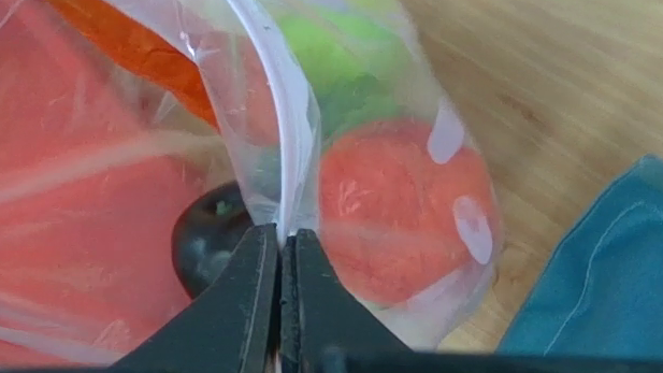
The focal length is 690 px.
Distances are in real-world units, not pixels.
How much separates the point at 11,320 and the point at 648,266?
0.25 meters

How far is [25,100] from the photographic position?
18.2 centimetres

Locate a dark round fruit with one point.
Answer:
(210,242)

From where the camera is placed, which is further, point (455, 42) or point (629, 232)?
point (455, 42)

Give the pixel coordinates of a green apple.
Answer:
(328, 52)

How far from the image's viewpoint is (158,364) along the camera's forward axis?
7.9 cm

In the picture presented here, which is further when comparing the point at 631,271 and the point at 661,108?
the point at 661,108

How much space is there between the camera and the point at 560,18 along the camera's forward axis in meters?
0.40

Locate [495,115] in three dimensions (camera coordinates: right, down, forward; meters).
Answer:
(0.094, -0.042, 0.410)

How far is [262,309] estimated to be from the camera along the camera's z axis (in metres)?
0.10

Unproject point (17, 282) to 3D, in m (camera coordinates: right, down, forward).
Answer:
(-0.083, 0.025, 0.178)

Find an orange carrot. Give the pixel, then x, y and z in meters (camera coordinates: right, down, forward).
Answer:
(114, 37), at (-0.060, -0.041, 0.184)

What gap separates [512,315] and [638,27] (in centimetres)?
17.2

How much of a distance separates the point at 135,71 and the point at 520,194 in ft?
0.88

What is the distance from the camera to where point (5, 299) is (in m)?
0.18

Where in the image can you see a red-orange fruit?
(399, 204)

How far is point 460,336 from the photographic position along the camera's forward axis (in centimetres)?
40.4

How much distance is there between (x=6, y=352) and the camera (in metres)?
0.17

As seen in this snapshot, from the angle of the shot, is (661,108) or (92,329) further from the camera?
(661,108)

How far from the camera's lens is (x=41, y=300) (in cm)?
18.0

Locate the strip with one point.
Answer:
(290, 124)

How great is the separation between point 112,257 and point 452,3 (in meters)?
0.30
